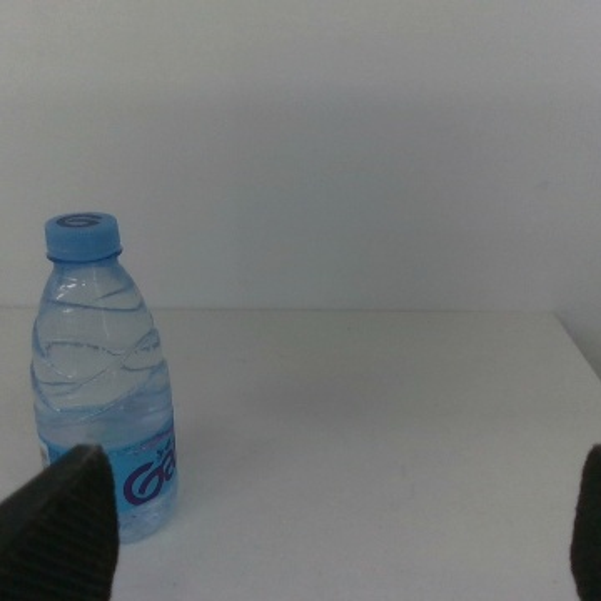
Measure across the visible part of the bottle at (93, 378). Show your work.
Real size ≈ 6.2 cm
Edges: (33, 385), (168, 371)
Size in pixels = √((168 - 33)² + (385 - 371)²) = 136 px
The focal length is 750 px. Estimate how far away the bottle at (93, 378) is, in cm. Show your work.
Distance from the camera = focal length · real size / size in pixels = 750 · 6.2 / 136 = 34.2 cm
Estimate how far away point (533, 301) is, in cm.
64.4
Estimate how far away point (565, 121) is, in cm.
57.9
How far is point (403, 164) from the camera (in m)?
0.594
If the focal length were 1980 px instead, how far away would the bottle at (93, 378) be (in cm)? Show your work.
Distance from the camera = focal length · real size / size in pixels = 1980 · 6.2 / 136 = 90.3 cm
